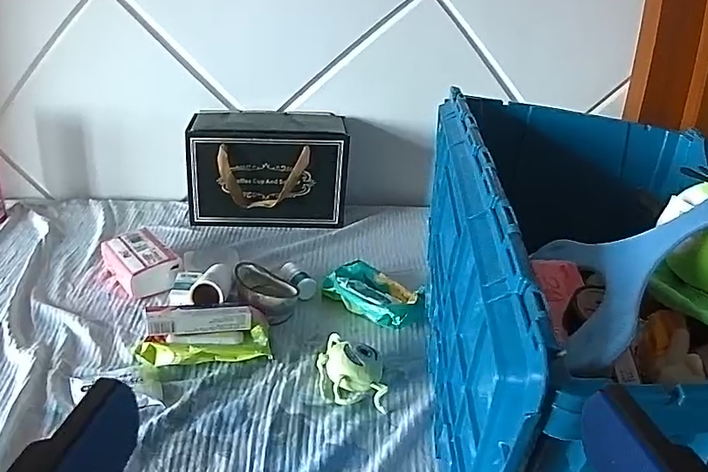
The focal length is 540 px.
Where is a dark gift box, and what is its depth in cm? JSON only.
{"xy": [257, 170], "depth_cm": 89.8}
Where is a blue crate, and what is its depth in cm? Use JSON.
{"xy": [523, 178], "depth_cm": 77.5}
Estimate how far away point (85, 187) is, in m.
1.01
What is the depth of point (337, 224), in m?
0.97
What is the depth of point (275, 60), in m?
0.94
